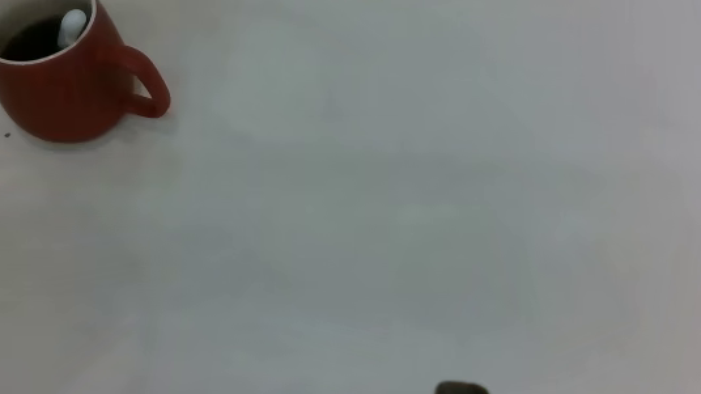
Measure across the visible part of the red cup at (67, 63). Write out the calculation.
Real size ≈ 9.8 cm
Edges: (8, 111), (114, 26)
Size in the image = √((114 - 8)² + (111 - 26)²) = 136 px
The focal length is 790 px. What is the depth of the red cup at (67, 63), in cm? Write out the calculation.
Distance = focal length × real size / size in the image = 790 × 9.8 / 136 = 56.9 cm
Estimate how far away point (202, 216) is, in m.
0.547
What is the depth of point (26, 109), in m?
0.546
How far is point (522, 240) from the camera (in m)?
0.523
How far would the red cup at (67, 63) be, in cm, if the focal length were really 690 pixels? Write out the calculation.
Distance = focal length × real size / size in the image = 690 × 9.8 / 136 = 49.7 cm
